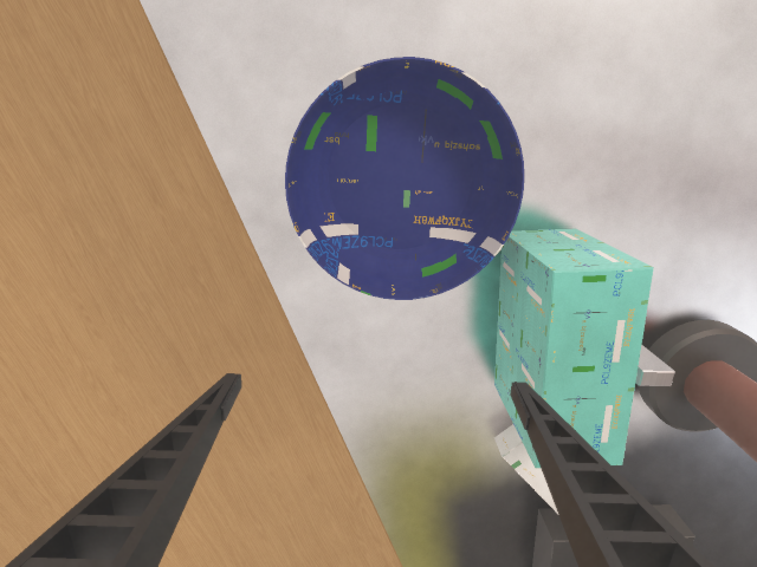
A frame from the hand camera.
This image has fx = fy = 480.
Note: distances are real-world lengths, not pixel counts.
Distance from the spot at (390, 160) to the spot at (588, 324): 16.1cm
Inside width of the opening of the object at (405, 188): 14.0cm
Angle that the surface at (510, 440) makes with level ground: 90 degrees
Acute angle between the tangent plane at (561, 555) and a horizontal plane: 0 degrees
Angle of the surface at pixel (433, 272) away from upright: 28 degrees
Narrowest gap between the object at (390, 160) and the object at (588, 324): 1.2cm
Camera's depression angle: 72 degrees
